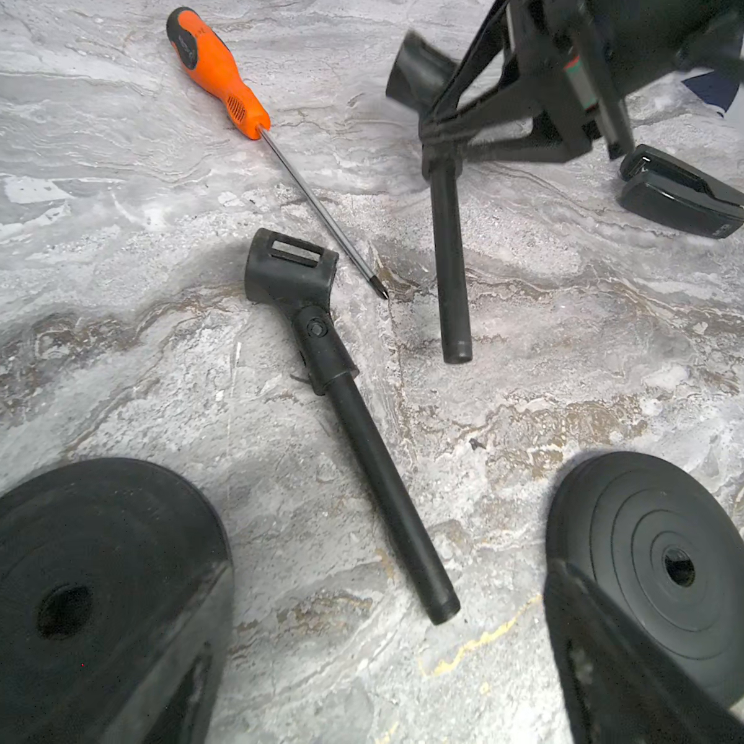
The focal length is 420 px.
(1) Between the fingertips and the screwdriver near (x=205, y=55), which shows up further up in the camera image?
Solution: the screwdriver near (x=205, y=55)
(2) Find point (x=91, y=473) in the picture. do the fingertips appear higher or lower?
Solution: lower
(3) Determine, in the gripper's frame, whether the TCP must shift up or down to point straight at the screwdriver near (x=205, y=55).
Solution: up
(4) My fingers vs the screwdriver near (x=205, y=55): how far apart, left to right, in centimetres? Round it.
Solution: left by 13
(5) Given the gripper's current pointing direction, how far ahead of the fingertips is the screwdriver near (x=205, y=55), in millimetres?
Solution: 280
